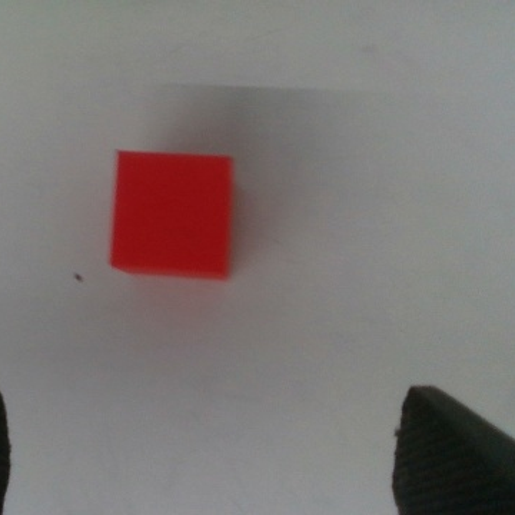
Distance from the end of the fingers to the red cube seen at <170, 215>, please.
=> 7 in
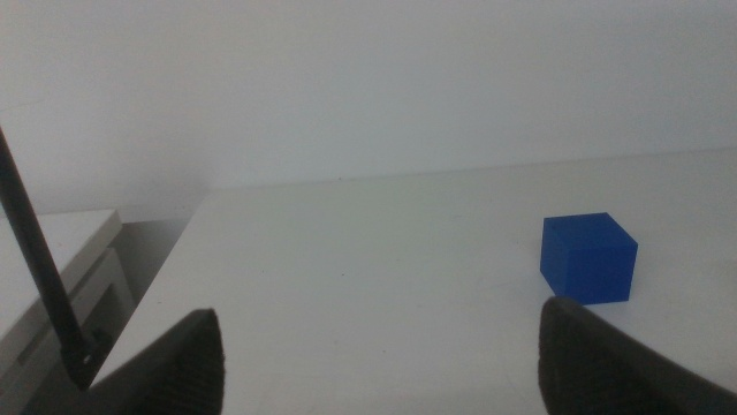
Distance from the end of the fingers to the blue cube seen at <587, 258>, please.
=> 12 in
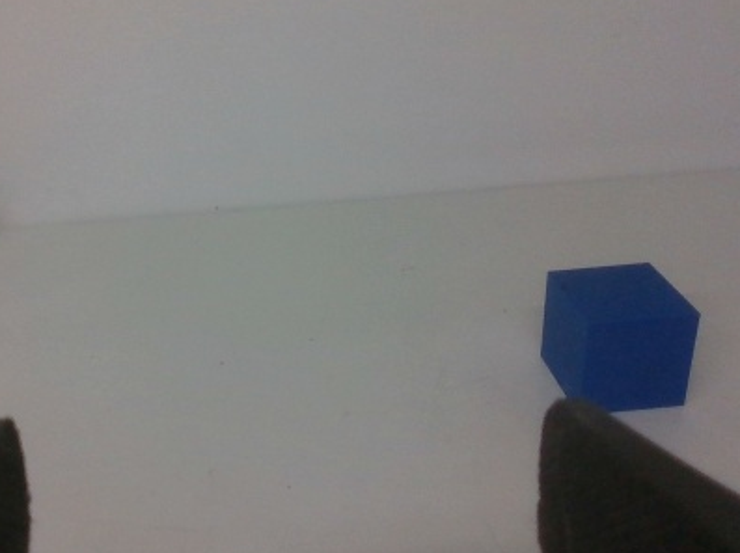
Distance from the end of the fingers to the blue cube seen at <621, 334>, please.
=> 12 in
